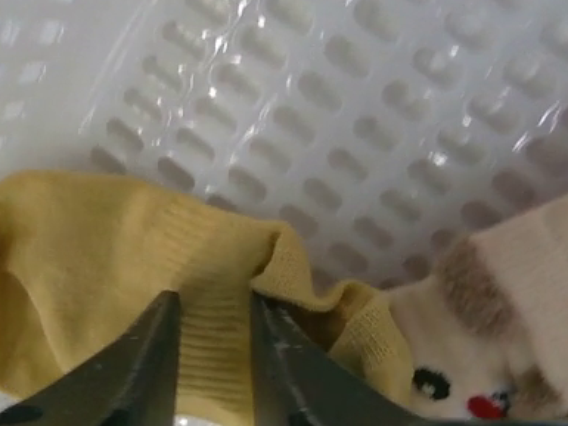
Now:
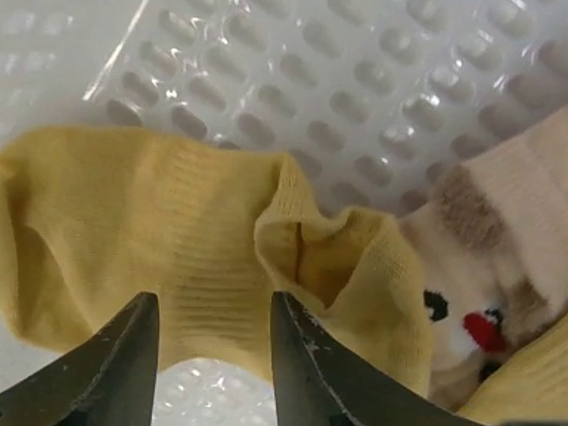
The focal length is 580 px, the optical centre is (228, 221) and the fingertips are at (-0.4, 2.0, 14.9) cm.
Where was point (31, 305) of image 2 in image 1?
[8, 354]
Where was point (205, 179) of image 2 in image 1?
[197, 237]
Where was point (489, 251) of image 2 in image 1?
[495, 337]
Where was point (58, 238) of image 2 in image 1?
[39, 285]
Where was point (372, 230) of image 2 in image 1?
[366, 304]
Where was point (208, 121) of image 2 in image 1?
[196, 172]
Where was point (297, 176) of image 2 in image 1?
[292, 248]
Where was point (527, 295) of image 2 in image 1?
[537, 386]
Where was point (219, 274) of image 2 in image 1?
[206, 332]
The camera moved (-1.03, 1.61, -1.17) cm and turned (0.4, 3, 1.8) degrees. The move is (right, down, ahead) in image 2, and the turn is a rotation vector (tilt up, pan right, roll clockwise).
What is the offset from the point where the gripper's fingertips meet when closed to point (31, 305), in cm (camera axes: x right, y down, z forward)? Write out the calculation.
Same point in image 1: (8, 354)
Lens distortion: small
Without the rotation = (8, 354) rotated by (-0.4, -3, -1.8) degrees = (-23, 369)
Shift in y = 369 - 305 = 64 px
Pixels from centre = 369 - 221 = 148 px
Depth = (focal length · move down - pixels from centre · move ahead) / shift = (580 · 1.61 - 148 · (-1.17)) / 64 = (933.8 - (-173.16)) / 64 = 1106.96 / 64 = 17.3 cm
Right of the camera = (x - centre x) · depth / focal length = (31 - 228) · 17.3 / 580 = -5.9 cm
Down from the camera = (y - centre y) · depth / focal length = (305 - 221) · 17.3 / 580 = 2.5 cm
Offset = (right, down, depth) - fingertips = (-5.9, 2.5, 17.3) - (-0.4, 2.0, 14.9) = (-5.5, 0.5, 2.4) cm
Between the fingers? no
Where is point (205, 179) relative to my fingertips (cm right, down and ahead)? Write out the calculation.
Same point in image 1: (197, 237)
Lens distortion: small
Without the rotation = (197, 237) rotated by (-0.4, -3, -1.8) degrees = (167, 243)
Shift in y = 243 - 179 = 64 px
Pixels from centre = 243 - 221 = 22 px
Depth = (focal length · move down - pixels from centre · move ahead) / shift = (580 · 1.61 - 22 · (-1.17)) / 64 = (933.8 - (-25.74)) / 64 = 959.54 / 64 = 15.0 cm
Right of the camera = (x - centre x) · depth / focal length = (205 - 228) · 15.0 / 580 = -0.6 cm
Down from the camera = (y - centre y) · depth / focal length = (179 - 221) · 15.0 / 580 = -1.1 cm
Offset = (right, down, depth) - fingertips = (-0.6, -1.1, 15.0) - (-0.4, 2.0, 14.9) = (-0.2, -3.1, 0.1) cm
Between the fingers? no
